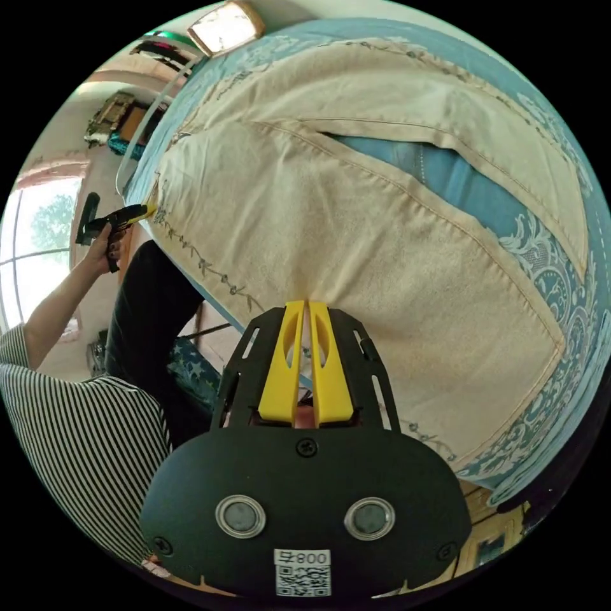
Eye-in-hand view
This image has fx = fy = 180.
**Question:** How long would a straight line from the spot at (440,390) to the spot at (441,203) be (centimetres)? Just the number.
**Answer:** 14.3

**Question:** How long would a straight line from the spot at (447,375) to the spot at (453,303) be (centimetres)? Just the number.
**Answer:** 5.4

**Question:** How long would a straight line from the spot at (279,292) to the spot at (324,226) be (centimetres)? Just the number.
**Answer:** 6.5

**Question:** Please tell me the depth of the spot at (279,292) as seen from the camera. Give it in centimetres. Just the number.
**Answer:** 15.2

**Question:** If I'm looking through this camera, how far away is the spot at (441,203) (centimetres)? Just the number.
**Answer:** 9.5

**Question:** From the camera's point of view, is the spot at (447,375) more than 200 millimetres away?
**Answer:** No

